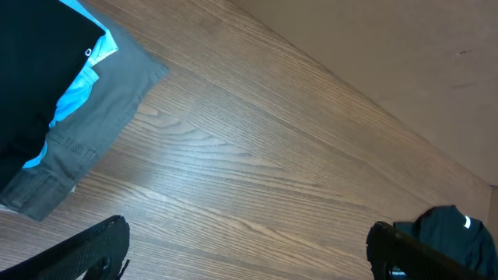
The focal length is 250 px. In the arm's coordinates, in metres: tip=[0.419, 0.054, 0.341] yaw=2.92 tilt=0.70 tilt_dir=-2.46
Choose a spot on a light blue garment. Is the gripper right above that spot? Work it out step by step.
Light blue garment: at (76, 94)
Spot straight below the gripper: (148, 174)
Offset right in the picture: about -0.094 m
Offset up in the picture: about 0.103 m
Picture right, in the arm's axes = (cos(yaw), sin(yaw)) = (cos(2.92), sin(2.92)) = (-0.976, 0.220)
Picture up, in the arm's axes = (-sin(yaw), cos(yaw)) = (-0.220, -0.976)
Move = offset right * picture right + offset up * picture up = -0.094 * (-0.976, 0.220) + 0.103 * (-0.220, -0.976) = (0.069, -0.121) m
Goal = tip + move = (0.419, 0.054) + (0.069, -0.121) = (0.488, -0.067) m
Length of the move = sqrt(0.069^2 + (-0.121)^2) = 0.139 m
Lined up (within 0.02 m)? 0.139 >= 0.02, so no
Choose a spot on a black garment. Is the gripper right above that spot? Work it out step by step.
Black garment: at (49, 35)
Spot straight below the gripper: (148, 174)
Offset right in the picture: about -0.116 m
Offset up in the picture: about 0.155 m
Picture right, in the arm's axes = (cos(yaw), sin(yaw)) = (cos(2.92), sin(2.92)) = (-0.976, 0.220)
Picture up, in the arm's axes = (-sin(yaw), cos(yaw)) = (-0.220, -0.976)
Move = offset right * picture right + offset up * picture up = -0.116 * (-0.976, 0.220) + 0.155 * (-0.220, -0.976) = (0.079, -0.177) m
Goal = tip + move = (0.419, 0.054) + (0.079, -0.177) = (0.498, -0.123) m
Length of the move = sqrt(0.079^2 + (-0.177)^2) = 0.194 m
Lined up (within 0.02 m)? 0.194 >= 0.02, so no
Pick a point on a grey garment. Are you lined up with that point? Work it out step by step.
Grey garment: at (82, 136)
Spot straight below the gripper: (148, 174)
Offset right in the picture: about -0.087 m
Offset up in the picture: about 0.052 m
Picture right, in the arm's axes = (cos(yaw), sin(yaw)) = (cos(2.92), sin(2.92)) = (-0.976, 0.220)
Picture up, in the arm's axes = (-sin(yaw), cos(yaw)) = (-0.220, -0.976)
Move = offset right * picture right + offset up * picture up = -0.087 * (-0.976, 0.220) + 0.052 * (-0.220, -0.976) = (0.073, -0.070) m
Goal = tip + move = (0.419, 0.054) + (0.073, -0.070) = (0.492, -0.016) m
Length of the move = sqrt(0.073^2 + (-0.070)^2) = 0.101 m
Lined up (within 0.02 m)? 0.101 >= 0.02, so no
